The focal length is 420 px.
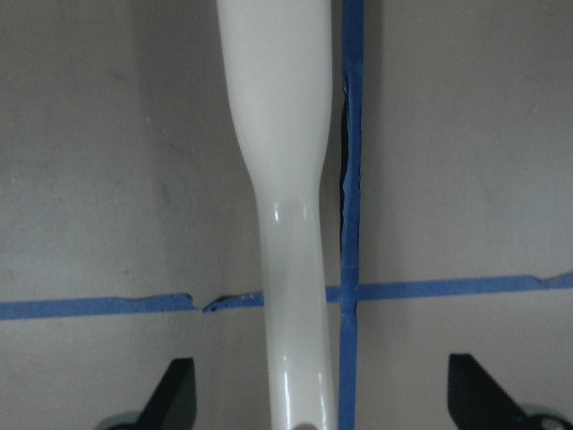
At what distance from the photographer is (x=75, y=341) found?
0.220m

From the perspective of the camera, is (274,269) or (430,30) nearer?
(274,269)

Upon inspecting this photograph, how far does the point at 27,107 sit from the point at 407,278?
20.6 centimetres

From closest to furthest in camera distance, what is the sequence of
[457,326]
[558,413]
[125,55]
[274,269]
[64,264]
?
[274,269] → [125,55] → [64,264] → [457,326] → [558,413]

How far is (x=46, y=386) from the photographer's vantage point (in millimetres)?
226

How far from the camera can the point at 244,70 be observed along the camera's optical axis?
0.141 metres

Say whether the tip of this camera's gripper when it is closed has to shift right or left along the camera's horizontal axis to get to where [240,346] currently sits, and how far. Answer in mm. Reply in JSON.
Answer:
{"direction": "left", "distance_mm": 38}

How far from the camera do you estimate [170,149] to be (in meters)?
0.199

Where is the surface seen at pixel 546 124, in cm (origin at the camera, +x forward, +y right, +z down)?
(21.1, 13.2, -4.7)

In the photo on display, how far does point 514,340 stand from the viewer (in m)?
0.242

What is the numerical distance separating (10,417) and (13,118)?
0.163 metres

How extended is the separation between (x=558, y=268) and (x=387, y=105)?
13.7 centimetres

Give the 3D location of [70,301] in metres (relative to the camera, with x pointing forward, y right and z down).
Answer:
(0.214, -0.112, 0.044)

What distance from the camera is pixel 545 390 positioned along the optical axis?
253 millimetres

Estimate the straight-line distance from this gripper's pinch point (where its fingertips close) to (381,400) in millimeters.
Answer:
108

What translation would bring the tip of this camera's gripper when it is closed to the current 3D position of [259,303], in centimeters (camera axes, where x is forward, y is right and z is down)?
(6.3, -2.8, -1.1)

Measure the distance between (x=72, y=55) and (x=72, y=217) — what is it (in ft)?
0.246

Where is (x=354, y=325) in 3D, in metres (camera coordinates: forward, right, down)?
(0.231, 0.037, 0.061)

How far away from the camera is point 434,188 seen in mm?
214

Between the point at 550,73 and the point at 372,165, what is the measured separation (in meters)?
0.099

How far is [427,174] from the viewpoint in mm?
212

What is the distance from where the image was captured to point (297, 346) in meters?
0.147

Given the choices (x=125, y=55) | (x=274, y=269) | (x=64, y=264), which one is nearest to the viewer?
(x=274, y=269)

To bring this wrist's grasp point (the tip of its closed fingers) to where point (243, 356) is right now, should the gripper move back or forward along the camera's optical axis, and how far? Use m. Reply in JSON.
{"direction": "forward", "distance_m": 0.070}

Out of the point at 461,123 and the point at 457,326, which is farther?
the point at 457,326

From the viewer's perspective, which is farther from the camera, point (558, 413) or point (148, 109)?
point (558, 413)
